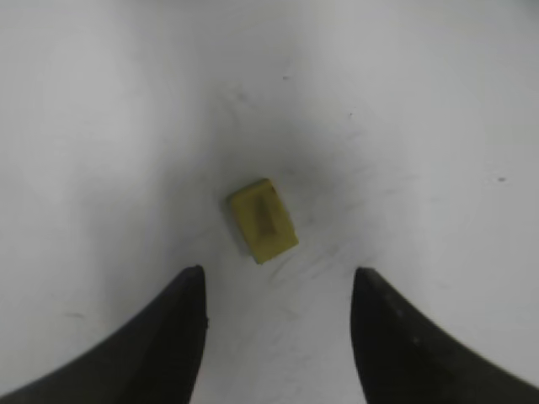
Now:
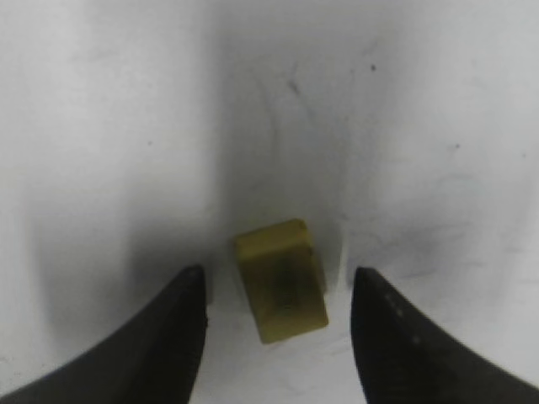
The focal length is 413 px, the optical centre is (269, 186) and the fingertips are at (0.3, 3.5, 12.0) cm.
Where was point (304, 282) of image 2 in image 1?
[275, 213]
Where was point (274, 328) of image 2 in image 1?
[263, 251]
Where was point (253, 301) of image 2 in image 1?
[245, 233]
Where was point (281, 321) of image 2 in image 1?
[266, 245]
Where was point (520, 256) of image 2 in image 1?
[414, 182]
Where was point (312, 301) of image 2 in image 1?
[283, 227]
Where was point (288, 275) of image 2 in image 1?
[263, 209]
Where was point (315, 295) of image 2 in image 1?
[285, 222]
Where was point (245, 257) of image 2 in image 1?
[234, 204]
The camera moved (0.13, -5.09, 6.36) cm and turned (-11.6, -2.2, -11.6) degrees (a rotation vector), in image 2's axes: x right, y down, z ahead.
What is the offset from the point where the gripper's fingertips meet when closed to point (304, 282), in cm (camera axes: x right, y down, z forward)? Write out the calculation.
Match in image 1: (275, 213)
Lens distortion: small
Without the rotation = (275, 213) rotated by (11.6, 2.2, 11.6) degrees = (294, 132)
Parallax in y = 132 - 282 = -150 px
Pixels from centre = 132 - 186 = -54 px
Depth = (focal length * move down - pixels from centre * move ahead) / parallax = (413 * (-5.09) - (-54) * 6.36) / (-150) = (-2102.17 - (-343.44)) / (-150) = -1758.73 / (-150) = 11.7 cm
Right of the camera = (x - centre x) * depth / focal length = (304 - 269) * 11.7 / 413 = 1.0 cm
Down from the camera = (y - centre y) * depth / focal length = (282 - 186) * 11.7 / 413 = 2.7 cm
Offset = (right, down, depth) - fingertips = (1.0, 2.7, 11.7) - (0.3, 3.5, 12.0) = (0.7, -0.8, -0.3) cm
Is that point where the fingertips would close? yes
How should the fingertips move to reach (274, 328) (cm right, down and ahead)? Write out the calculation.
Match in image 1: (263, 251)
Lens distortion: small
Without the rotation = (263, 251) rotated by (11.6, 2.2, 11.6) degrees = (274, 166)
Parallax in y = 166 - 328 = -162 px
Pixels from centre = 166 - 186 = -20 px
Depth = (focal length * move down - pixels from centre * move ahead) / parallax = (413 * (-5.09) - (-20) * 6.36) / (-162) = (-2102.17 - (-127.2)) / (-162) = -1974.97 / (-162) = 12.2 cm
Right of the camera = (x - centre x) * depth / focal length = (274 - 269) * 12.2 / 413 = 0.1 cm
Down from the camera = (y - centre y) * depth / focal length = (328 - 186) * 12.2 / 413 = 4.2 cm
Offset = (right, down, depth) - fingertips = (0.1, 4.2, 12.2) - (0.3, 3.5, 12.0) = (-0.2, 0.7, 0.2) cm
Is that point where the fingertips would close? yes
